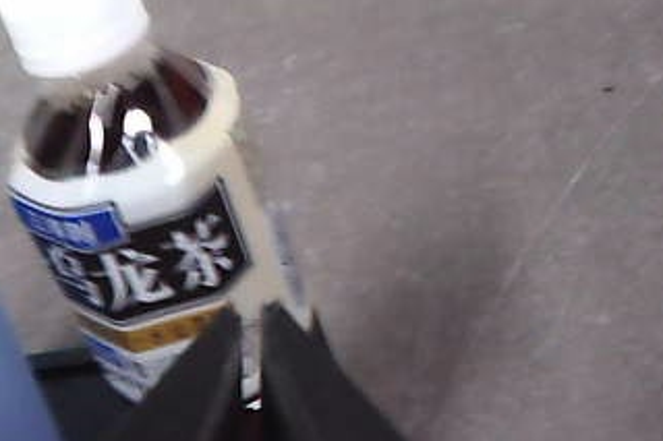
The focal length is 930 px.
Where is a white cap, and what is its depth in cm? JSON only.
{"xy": [73, 19], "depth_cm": 20.5}
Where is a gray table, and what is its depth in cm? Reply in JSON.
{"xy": [603, 158], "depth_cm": 41.2}
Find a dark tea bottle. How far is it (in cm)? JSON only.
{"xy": [137, 220], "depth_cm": 20.9}
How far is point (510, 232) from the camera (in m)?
0.391
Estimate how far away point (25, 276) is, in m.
0.467
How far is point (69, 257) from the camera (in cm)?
22.0
